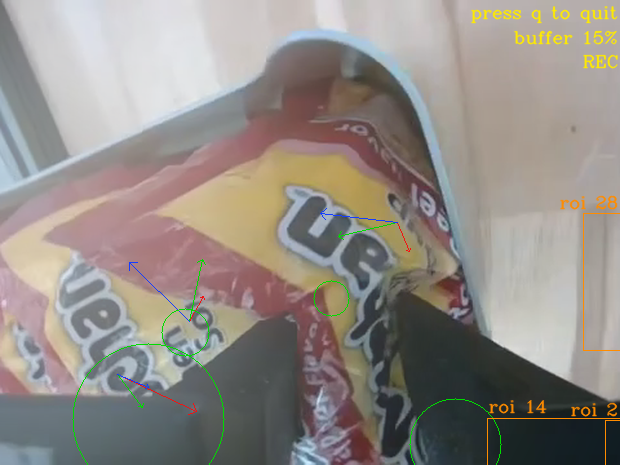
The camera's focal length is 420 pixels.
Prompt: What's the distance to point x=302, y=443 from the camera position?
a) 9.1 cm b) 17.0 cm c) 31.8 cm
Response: a) 9.1 cm

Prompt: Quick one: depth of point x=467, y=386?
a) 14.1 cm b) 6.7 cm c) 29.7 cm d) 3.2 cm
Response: b) 6.7 cm

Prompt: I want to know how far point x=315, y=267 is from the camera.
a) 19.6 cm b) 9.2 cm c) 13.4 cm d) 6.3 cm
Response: b) 9.2 cm

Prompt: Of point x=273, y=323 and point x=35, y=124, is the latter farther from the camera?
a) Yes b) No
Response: a) Yes

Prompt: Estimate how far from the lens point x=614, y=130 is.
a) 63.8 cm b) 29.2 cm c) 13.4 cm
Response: c) 13.4 cm

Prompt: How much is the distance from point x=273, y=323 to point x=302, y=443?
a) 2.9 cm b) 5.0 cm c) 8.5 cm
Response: a) 2.9 cm

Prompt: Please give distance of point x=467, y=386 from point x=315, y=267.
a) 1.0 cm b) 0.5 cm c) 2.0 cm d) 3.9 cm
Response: d) 3.9 cm

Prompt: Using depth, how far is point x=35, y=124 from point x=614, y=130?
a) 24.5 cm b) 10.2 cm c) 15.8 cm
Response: a) 24.5 cm

